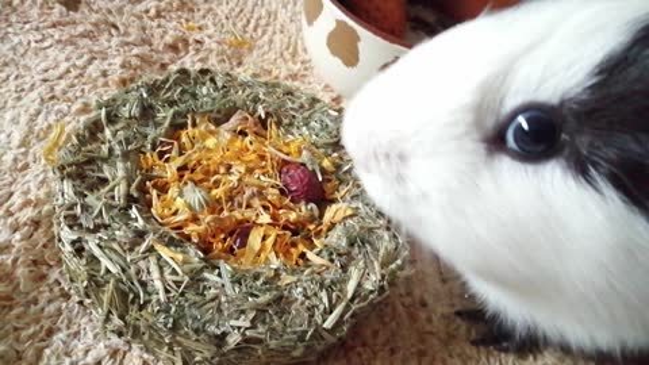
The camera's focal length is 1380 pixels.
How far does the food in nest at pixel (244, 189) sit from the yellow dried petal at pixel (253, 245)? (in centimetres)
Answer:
2.1 centimetres
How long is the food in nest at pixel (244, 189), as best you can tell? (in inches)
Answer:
2.5 inches
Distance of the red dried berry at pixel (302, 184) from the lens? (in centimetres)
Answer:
40.9 centimetres
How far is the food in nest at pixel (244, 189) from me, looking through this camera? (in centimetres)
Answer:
40.7 centimetres
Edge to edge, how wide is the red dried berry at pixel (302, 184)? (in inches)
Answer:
0.4 inches
